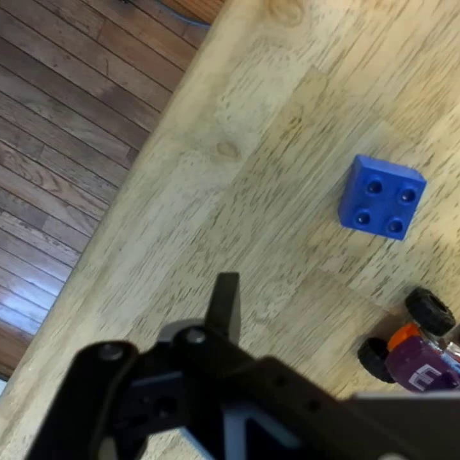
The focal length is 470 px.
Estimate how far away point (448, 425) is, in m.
0.088
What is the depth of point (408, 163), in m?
0.230
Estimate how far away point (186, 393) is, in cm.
11.5
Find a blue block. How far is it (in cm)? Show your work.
Location: (386, 184)
Edges: (345, 188), (416, 208)
Span in pixels = sqrt((416 - 345)^2 + (208 - 188)^2) = 74 px
Actual span: about 3.4 cm
Distance from the camera = focal length * actual span / span in pixels = 470 * 3.4 / 74 = 21.6 cm
